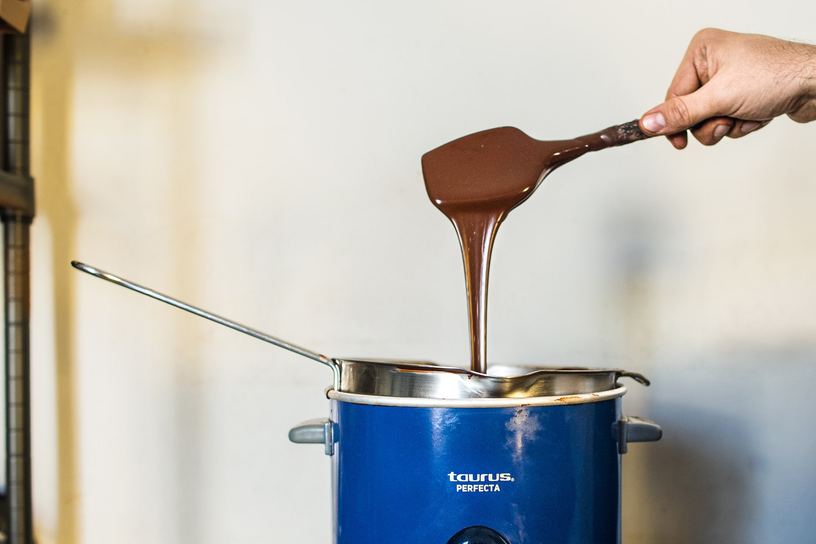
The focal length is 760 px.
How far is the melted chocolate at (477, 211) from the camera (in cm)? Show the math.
Opposite edges: (638, 122), (470, 364)
Actual span ≈ 34.3 cm
Apparent span = √((638 - 470)² + (364 - 122)²) = 295 px
Depth = focal length · actual span / apparent span = 760 · 34.3 / 295 = 88.4 cm
